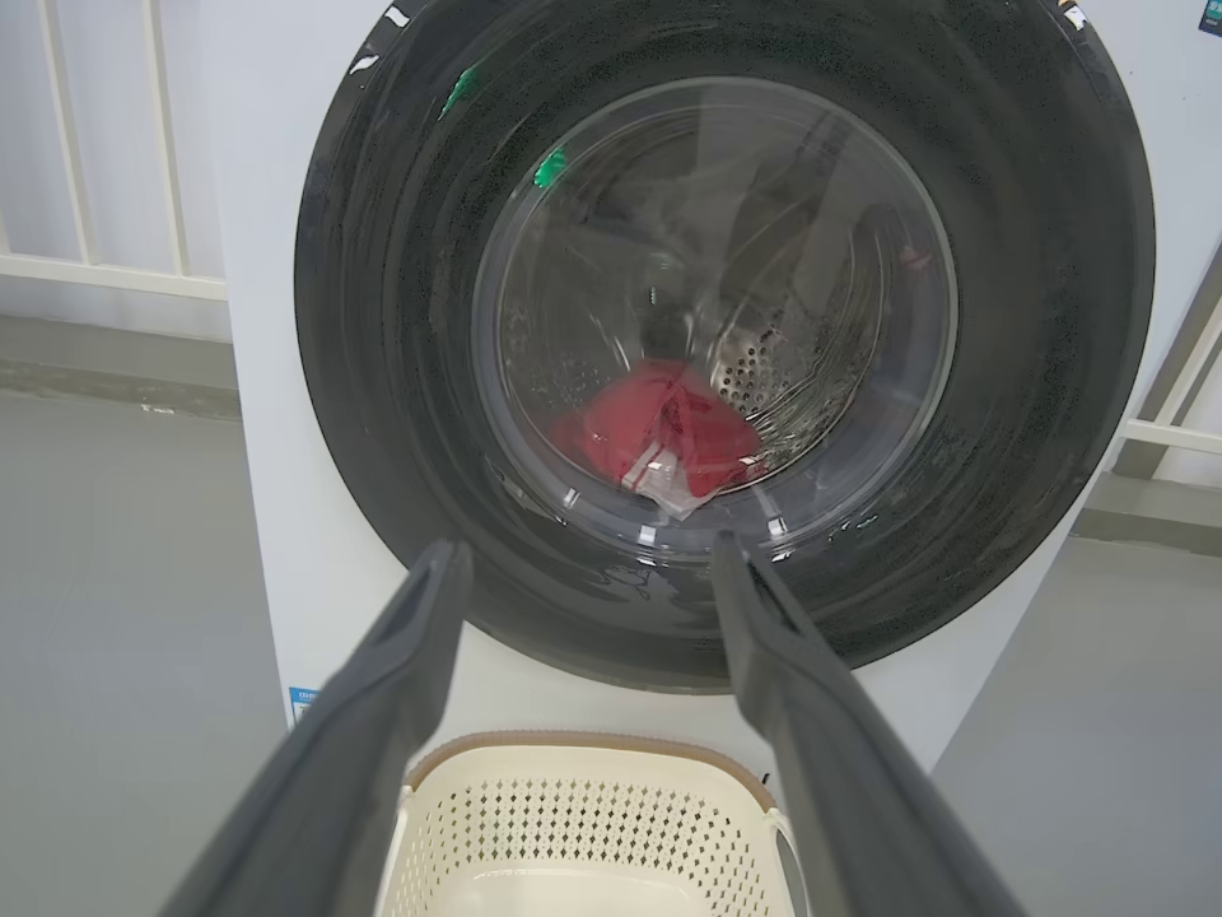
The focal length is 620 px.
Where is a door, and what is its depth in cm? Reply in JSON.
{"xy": [381, 320], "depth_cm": 34.7}
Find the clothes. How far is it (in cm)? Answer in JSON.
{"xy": [661, 438], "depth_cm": 49.3}
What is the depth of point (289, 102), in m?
0.310
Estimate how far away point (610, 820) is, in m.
0.510
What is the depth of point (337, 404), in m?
0.358
